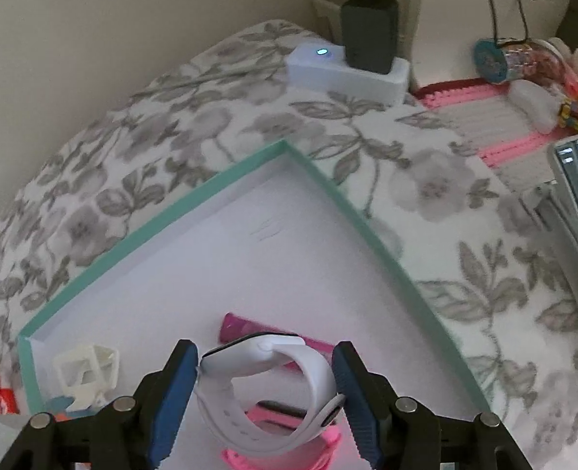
Q: I want to know how far the spot at pixel (x=159, y=406) is from the camera. A rough figure will do. Don't use digits.
A: seven centimetres
Q: How distant is the spot at pixel (x=488, y=273) from the spot at pixel (x=159, y=406)? A rough figure will do. Don't use digits.
A: twenty centimetres
Q: I'd like the distance from the camera to the spot at pixel (x=267, y=164). A rough figure will do. Don't use digits.
A: twenty-one centimetres
Q: Please tell me the depth of the spot at pixel (x=273, y=290) as seen from the camera. A rough figure will do. Don't use digits.
A: nineteen centimetres
Q: Looking at this photo, what's the depth of the spot at pixel (x=155, y=63)? A rough figure will do. Don't use digits.
A: thirty-seven centimetres
Q: Report the depth value at the spot at pixel (x=390, y=87). A rough figure will do. Don't use digits.
A: twenty-three centimetres
